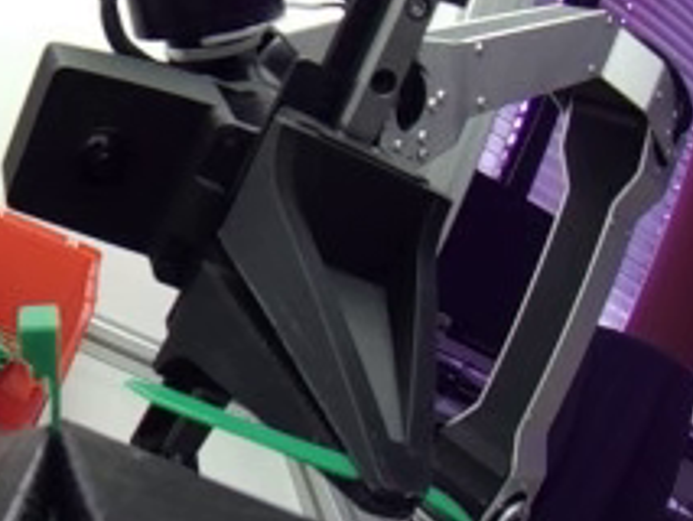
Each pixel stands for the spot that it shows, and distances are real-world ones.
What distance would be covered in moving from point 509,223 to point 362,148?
75.07 inches

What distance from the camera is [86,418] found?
0.61m

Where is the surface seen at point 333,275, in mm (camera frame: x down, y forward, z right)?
(3, 166, -3)

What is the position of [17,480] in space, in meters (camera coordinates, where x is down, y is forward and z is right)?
(0.024, 0.070, -0.033)

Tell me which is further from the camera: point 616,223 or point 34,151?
point 616,223

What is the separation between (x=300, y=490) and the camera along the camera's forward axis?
0.70m

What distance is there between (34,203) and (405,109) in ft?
0.51

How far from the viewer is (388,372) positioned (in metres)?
0.14

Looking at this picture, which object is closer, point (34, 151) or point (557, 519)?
point (34, 151)

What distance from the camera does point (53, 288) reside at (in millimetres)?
668

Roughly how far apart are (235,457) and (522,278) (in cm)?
151.6

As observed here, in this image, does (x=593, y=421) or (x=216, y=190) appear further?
(x=593, y=421)

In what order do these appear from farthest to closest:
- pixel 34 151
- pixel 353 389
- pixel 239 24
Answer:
pixel 239 24 → pixel 34 151 → pixel 353 389

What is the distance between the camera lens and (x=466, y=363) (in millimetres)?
2171

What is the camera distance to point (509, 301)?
209.5cm

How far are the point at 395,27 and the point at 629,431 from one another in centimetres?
112.3

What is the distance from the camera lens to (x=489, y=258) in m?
2.03

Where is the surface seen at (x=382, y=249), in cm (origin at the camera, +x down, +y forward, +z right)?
(-0.3, 17.2, 0.8)

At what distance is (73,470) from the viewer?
0.256ft

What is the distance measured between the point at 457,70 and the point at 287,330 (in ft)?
0.72

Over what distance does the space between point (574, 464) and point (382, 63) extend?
1.06 meters

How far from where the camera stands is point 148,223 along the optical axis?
19.3 centimetres

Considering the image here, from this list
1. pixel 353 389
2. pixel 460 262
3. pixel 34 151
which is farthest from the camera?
pixel 460 262
